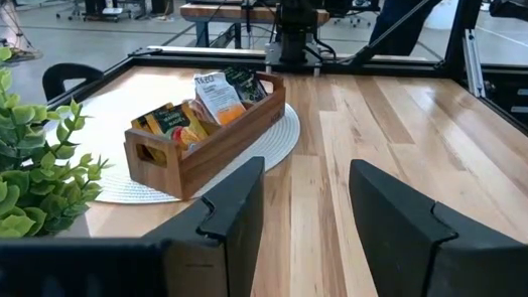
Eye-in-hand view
The tea sachets at pixel (221, 95) sits on which side of the fingers, left or right? left
tcp to the tea sachets at pixel (221, 95) along the approach axis, how far
Report lengths in m. A rough figure will do. 0.31
